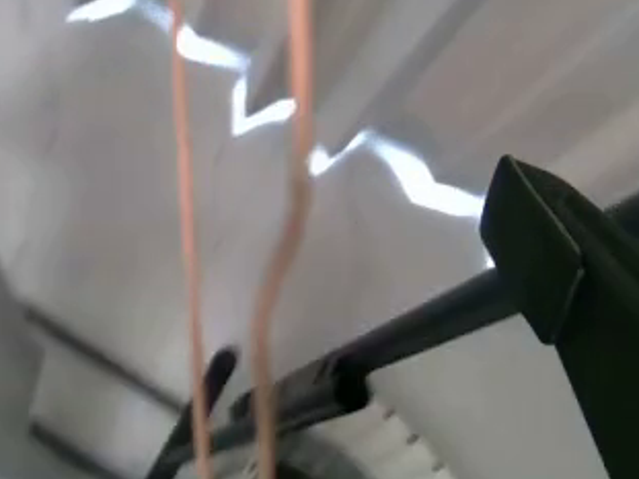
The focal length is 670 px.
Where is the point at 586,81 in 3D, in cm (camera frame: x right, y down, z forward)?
(37.9, -23.2, 104.0)

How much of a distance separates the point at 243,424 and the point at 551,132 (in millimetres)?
780

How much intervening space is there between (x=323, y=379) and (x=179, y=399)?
72.5cm

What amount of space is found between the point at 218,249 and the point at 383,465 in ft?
1.741

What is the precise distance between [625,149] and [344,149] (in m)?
0.468

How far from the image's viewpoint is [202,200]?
1.219m

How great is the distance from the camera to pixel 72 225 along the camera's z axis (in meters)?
1.115

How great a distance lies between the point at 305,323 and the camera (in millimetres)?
1210

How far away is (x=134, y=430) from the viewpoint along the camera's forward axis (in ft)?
3.433

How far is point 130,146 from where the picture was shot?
120.2 centimetres

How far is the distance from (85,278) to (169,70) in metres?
0.458

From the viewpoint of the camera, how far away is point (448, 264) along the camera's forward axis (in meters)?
1.350

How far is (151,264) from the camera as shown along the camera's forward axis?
3.753ft

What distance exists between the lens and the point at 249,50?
1.290 m

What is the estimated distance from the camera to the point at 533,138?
1178mm

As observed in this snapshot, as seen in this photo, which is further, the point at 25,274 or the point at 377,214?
the point at 377,214

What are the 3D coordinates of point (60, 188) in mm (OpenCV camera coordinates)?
(-464, -91, 1129)

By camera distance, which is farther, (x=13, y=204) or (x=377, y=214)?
(x=377, y=214)

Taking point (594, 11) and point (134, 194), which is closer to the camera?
point (594, 11)

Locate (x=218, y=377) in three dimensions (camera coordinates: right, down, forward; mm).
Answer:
(-169, 226, 1099)

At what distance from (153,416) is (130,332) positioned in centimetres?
14.2
